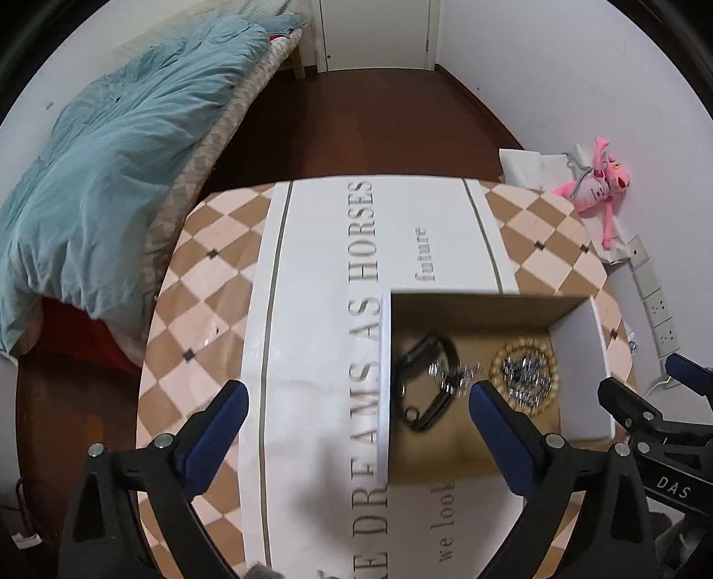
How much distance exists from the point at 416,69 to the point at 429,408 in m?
2.502

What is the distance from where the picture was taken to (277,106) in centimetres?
138.9

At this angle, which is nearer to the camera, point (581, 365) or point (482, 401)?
point (482, 401)

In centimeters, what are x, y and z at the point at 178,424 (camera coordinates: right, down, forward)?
(-16.8, 12.4, 19.8)

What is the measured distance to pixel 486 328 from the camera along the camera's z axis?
8.87 inches

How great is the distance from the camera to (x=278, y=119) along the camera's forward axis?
1.287m

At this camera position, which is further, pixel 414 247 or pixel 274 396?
pixel 414 247

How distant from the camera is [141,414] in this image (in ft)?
0.654

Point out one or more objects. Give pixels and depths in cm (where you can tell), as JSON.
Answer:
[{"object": "cardboard box", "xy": [385, 380], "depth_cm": 15.0}, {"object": "tabletop", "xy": [211, 285], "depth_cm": 26.8}, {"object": "silver chain", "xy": [454, 373]}, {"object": "black band", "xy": [423, 380]}]

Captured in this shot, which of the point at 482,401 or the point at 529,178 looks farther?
the point at 529,178

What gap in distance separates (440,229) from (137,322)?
15.49 inches

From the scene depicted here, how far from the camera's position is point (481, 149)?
1.112 metres

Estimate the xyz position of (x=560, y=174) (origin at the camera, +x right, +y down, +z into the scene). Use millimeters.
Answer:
(687, -400, 690)

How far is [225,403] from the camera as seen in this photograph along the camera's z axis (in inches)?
3.47

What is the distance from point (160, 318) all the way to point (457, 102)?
6.150 ft

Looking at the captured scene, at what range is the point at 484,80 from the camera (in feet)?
3.672

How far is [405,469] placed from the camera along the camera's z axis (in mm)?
182

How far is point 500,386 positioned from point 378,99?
1681 millimetres
